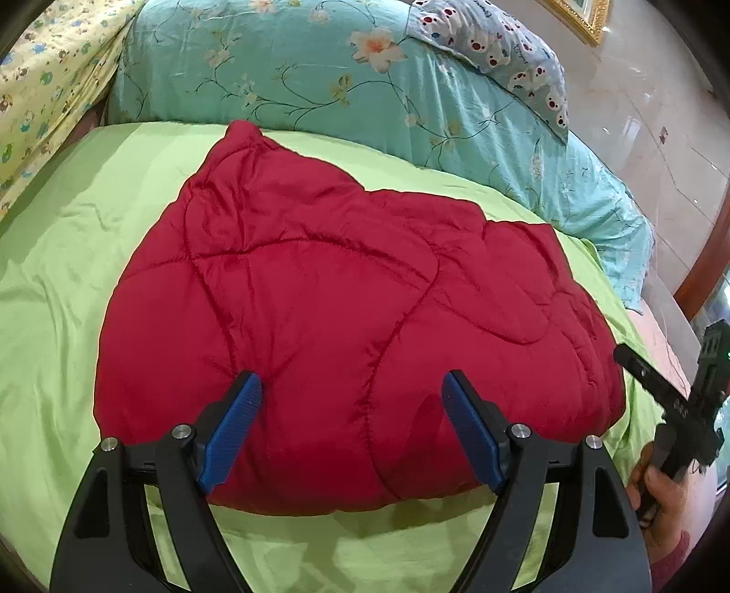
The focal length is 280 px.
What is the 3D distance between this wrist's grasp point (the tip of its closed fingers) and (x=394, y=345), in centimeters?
3.1

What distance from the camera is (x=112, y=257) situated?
0.217m

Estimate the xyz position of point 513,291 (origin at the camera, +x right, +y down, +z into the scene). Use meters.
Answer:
(0.137, -0.007, 0.210)

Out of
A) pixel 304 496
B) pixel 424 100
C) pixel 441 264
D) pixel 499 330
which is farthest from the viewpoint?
pixel 424 100

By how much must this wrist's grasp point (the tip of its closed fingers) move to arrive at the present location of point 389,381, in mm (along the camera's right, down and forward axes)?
(19, 5, 3)

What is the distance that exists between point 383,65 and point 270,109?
0.240 m

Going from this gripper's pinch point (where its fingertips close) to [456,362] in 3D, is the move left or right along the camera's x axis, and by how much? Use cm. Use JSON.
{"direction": "right", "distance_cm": 5.9}

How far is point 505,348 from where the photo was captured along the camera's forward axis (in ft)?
0.537

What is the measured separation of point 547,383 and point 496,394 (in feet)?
0.184

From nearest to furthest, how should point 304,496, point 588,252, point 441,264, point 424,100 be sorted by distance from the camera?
1. point 304,496
2. point 441,264
3. point 424,100
4. point 588,252

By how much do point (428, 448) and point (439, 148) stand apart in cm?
62.2

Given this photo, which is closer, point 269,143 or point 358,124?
point 269,143

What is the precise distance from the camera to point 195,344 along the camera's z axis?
0.120 metres

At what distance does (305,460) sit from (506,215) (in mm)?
670

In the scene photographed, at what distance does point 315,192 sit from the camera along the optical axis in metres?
0.207

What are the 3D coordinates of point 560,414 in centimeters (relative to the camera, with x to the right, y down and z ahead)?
(14.7, 8.1, 14.6)

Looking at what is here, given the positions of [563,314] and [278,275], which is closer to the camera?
[278,275]

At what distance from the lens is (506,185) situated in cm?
62.8

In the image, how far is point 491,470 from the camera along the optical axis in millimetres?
62

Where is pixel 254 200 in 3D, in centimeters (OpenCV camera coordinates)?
(-7.1, -7.3, 19.0)

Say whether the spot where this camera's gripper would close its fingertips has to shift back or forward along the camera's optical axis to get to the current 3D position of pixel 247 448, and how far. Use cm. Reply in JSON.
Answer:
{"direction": "back", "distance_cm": 2.7}

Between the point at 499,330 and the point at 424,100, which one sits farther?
the point at 424,100

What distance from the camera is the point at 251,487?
0.103 m

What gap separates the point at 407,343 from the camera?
0.152 m

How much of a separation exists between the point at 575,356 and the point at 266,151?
333 millimetres

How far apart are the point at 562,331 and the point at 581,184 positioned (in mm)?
831

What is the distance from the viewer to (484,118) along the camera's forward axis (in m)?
0.512
